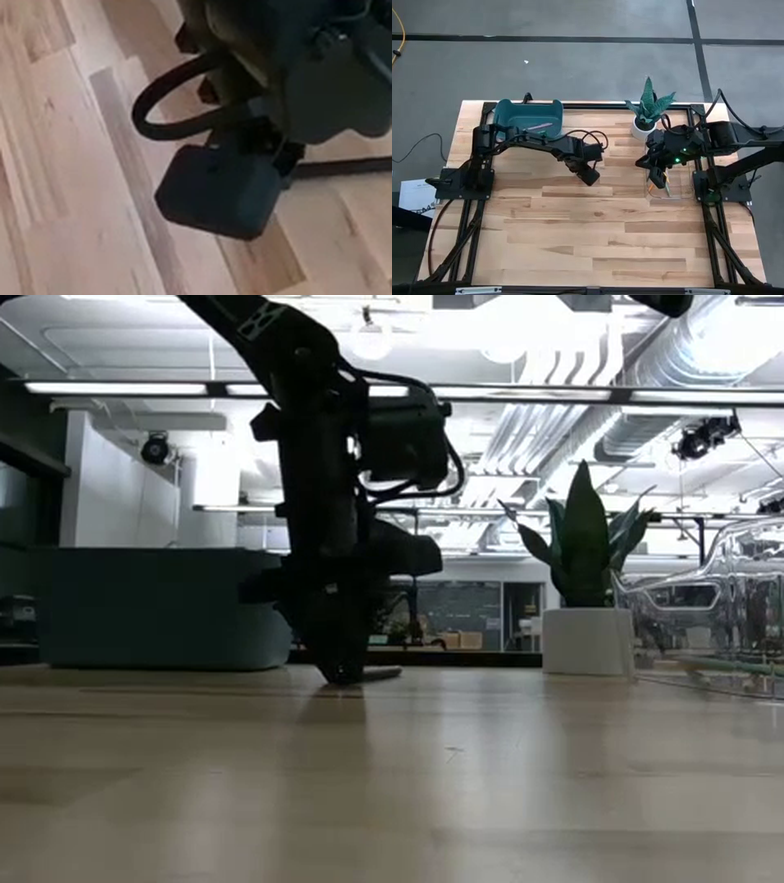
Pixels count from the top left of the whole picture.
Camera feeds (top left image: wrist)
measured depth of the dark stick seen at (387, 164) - 43.9 cm
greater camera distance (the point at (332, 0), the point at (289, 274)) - the point at (289, 274)
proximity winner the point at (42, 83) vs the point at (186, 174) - the point at (186, 174)
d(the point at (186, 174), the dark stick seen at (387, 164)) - 15.7 cm
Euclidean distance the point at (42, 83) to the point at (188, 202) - 24.7 cm
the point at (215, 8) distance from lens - 27.3 cm
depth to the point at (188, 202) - 34.5 cm
